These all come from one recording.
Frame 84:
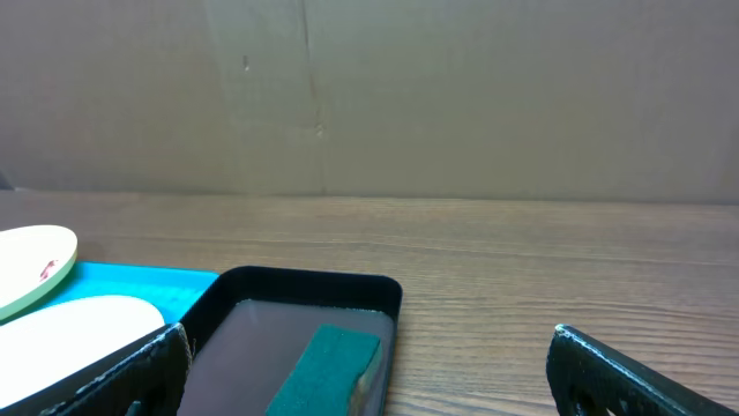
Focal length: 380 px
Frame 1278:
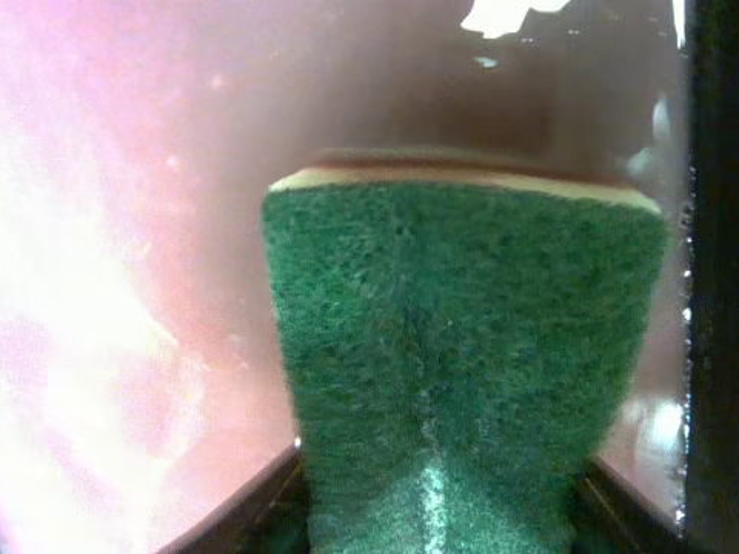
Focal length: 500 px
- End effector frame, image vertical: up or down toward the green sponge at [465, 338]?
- Up
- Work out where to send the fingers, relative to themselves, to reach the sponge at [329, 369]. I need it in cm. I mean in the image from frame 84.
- Left 2.8cm / down 15.4cm / forward 13.0cm
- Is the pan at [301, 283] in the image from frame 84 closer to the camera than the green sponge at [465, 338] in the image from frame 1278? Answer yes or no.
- No
